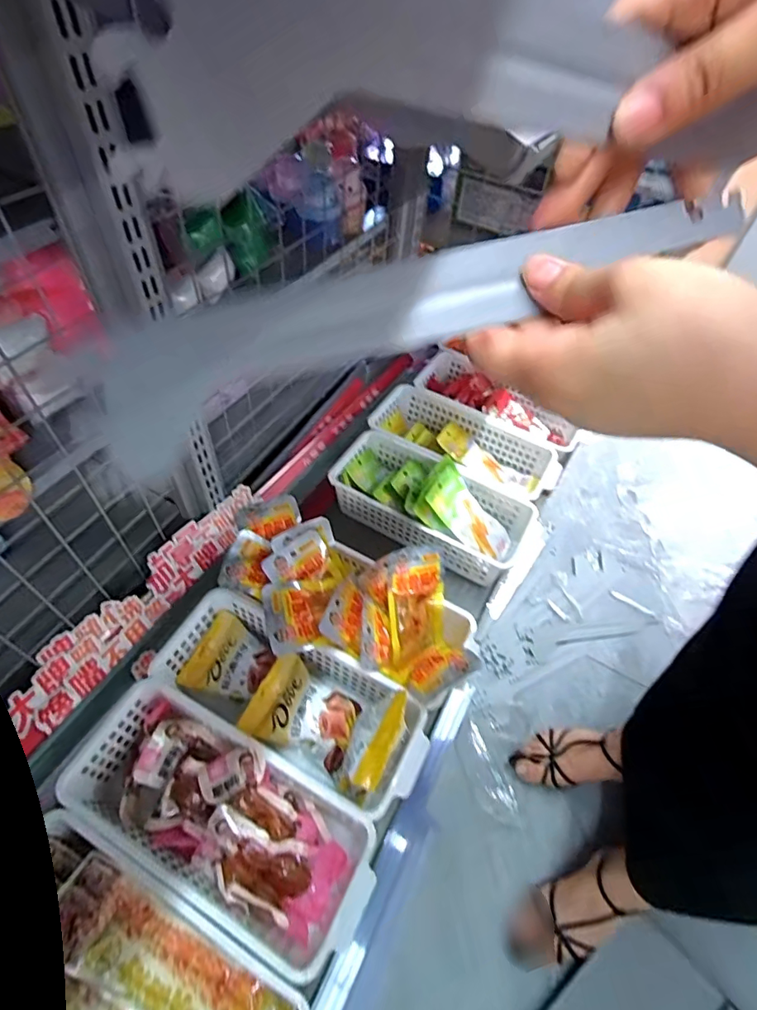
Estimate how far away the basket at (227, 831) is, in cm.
48.8
